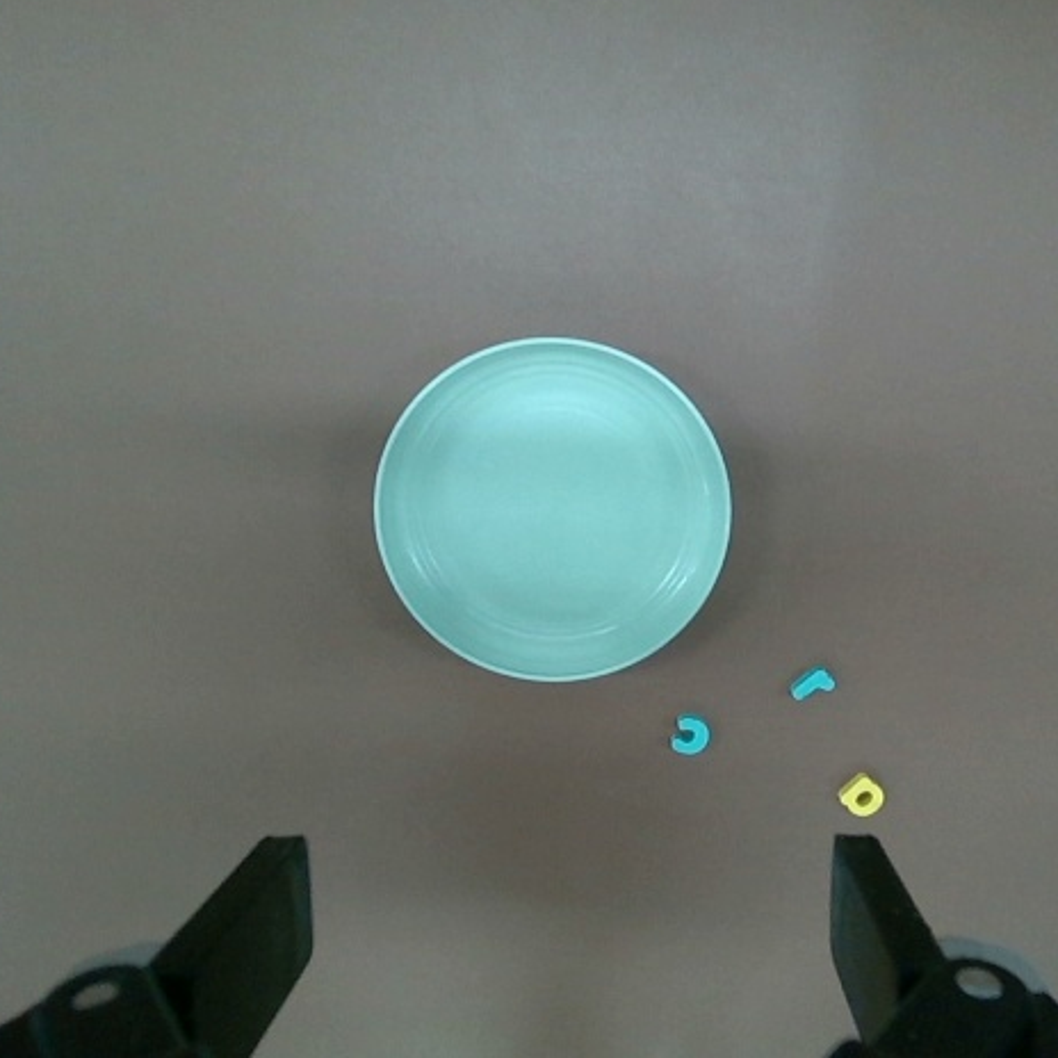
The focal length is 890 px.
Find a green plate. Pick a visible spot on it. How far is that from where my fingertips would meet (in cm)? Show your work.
Where the fingertips would meet: pixel (574, 854), depth ≈ 16.4 cm
Green plate: pixel (555, 482), depth ≈ 51.0 cm
Ahead = object depth - fingertip depth = 51.0 - 16.4 = 34.6 cm
Right of the fingertips ≈ -3.2 cm
Down from the fingertips ≈ -8.4 cm
Total distance = √(ahead² + right² + down²) = √(34.6² + (-3.2)² + (-8.4)²) = 35.7 cm
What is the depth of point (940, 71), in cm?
46.7
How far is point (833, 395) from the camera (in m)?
0.509
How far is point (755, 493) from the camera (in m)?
0.522
